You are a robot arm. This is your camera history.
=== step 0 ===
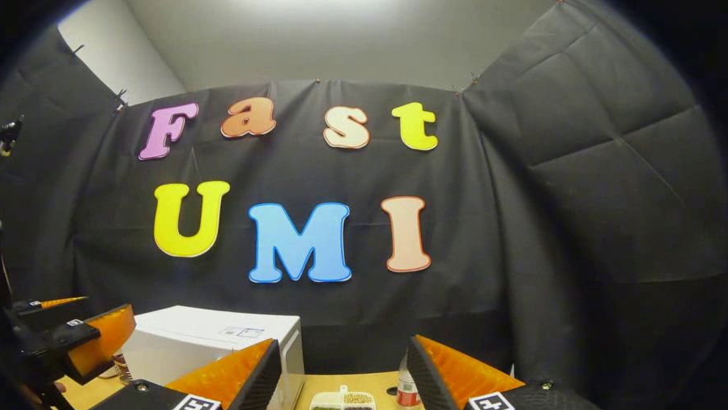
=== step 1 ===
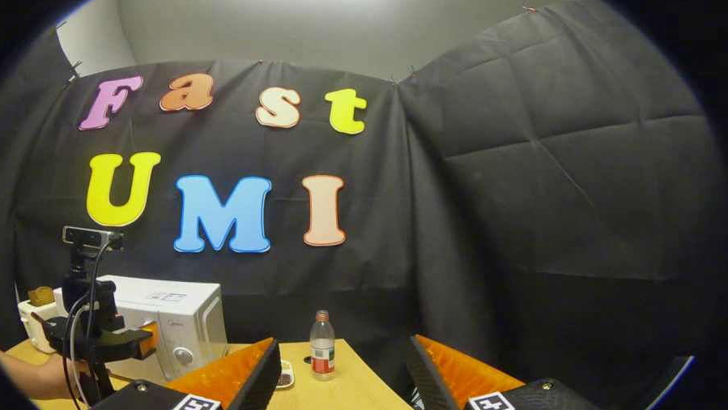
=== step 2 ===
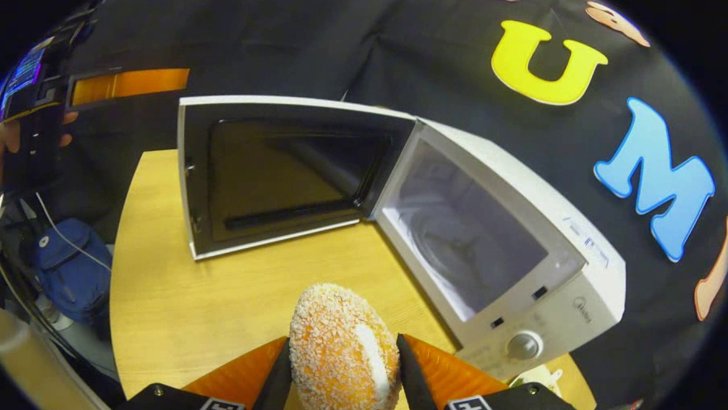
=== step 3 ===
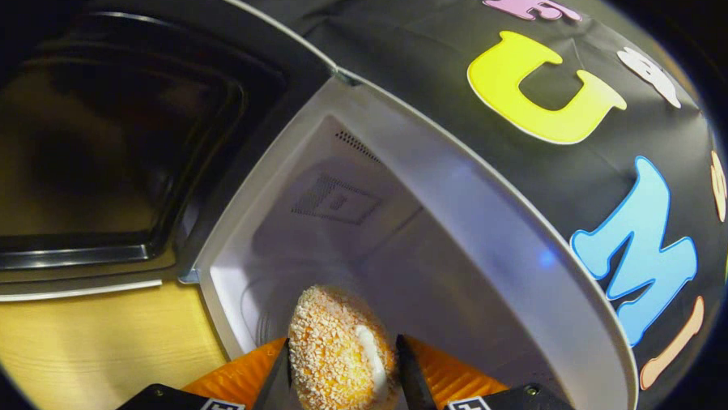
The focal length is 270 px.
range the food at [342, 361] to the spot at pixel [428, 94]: 0.572 m.
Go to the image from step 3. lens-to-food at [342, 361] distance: 0.098 m.
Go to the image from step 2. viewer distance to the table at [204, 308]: 0.256 m.
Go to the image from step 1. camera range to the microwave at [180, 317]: 0.354 m.
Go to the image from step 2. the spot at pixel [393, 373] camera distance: 0.101 m.
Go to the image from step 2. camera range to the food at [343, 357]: 0.101 m.
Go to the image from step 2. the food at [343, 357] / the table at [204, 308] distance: 0.255 m.
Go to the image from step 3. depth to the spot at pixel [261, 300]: 0.201 m.
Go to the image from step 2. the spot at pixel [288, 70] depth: 0.946 m.
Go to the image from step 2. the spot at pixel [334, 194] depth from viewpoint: 0.419 m.
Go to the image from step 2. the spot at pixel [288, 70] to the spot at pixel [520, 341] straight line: 1.210 m.
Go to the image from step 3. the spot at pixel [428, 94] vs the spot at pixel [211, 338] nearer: The spot at pixel [211, 338].
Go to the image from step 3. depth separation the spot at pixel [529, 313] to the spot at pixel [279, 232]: 0.149 m.
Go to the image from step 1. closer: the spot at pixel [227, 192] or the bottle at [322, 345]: The bottle at [322, 345].
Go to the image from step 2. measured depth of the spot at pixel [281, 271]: 0.355 m.
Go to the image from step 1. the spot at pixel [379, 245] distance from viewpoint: 0.986 m.
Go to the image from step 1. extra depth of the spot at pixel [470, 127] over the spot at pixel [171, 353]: 0.394 m.
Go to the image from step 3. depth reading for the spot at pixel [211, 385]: 0.064 m.
